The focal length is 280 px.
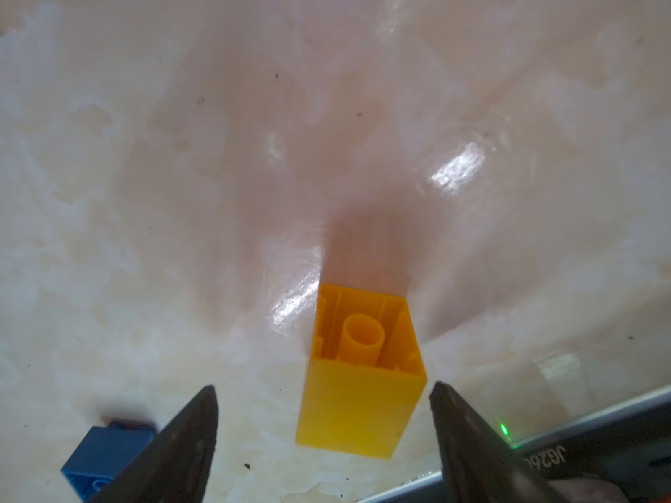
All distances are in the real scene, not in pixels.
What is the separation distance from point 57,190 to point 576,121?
0.505 feet

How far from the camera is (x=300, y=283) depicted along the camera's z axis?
102 mm

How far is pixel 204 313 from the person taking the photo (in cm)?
11.0

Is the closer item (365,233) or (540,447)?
(365,233)

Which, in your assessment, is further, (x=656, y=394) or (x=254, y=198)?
(x=656, y=394)

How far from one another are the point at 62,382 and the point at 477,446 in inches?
7.10

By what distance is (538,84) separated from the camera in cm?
7.1

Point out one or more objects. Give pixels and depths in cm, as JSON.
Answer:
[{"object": "yellow lego", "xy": [357, 409], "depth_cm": 8.3}]

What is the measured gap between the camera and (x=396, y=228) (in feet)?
0.30

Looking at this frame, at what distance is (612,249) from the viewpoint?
91 millimetres

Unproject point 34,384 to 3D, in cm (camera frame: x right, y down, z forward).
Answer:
(-15.0, 6.2, 13.6)

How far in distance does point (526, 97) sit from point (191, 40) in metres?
0.09

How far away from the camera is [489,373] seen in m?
0.12

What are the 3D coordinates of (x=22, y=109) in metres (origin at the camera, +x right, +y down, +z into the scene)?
(-0.090, -0.038, 0.076)

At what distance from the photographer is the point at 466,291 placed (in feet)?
0.33

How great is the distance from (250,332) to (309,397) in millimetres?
43

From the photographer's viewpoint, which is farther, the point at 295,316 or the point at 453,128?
the point at 295,316

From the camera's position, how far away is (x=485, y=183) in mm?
83
